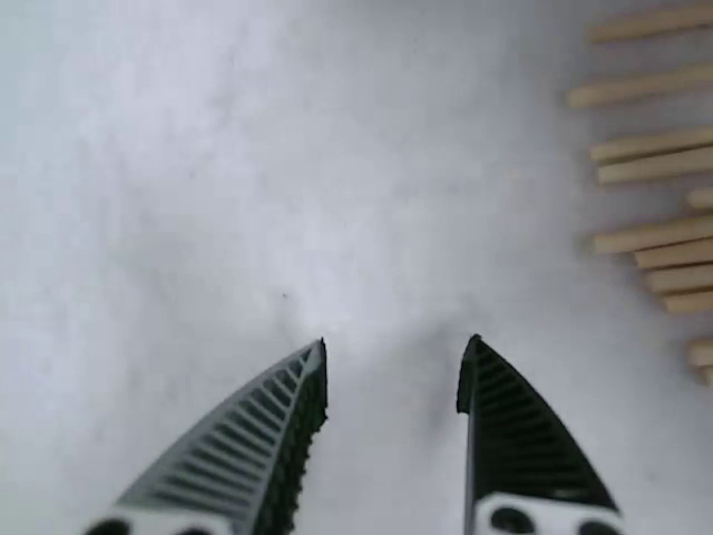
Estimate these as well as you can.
How far back from the lens is pixel (480, 322), in centimeters? A rough figure will do.

Roughly 13 cm from the viewpoint.

How far back from the lens is pixel (238, 156), in centimeters? A rough figure will do.

Roughly 15 cm from the viewpoint.

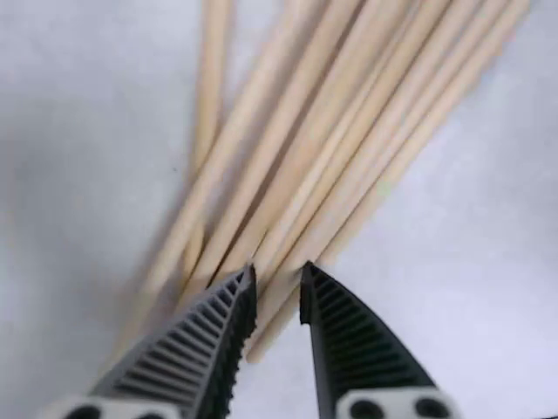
How far back from the lens is pixel (64, 232), in centimeters? A rough figure will do.

Roughly 12 cm from the viewpoint.

How far back from the lens is pixel (241, 389), in centimeters? A rough figure will do.

Roughly 17 cm from the viewpoint.

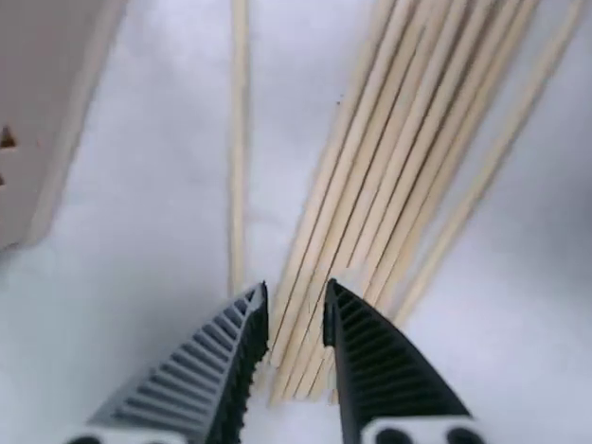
How far back from the lens is pixel (423, 101), in centimeters? A rough figure will do.

Roughly 16 cm from the viewpoint.

How far back from the lens is pixel (199, 239), in centimeters? A rough figure will do.

Roughly 18 cm from the viewpoint.

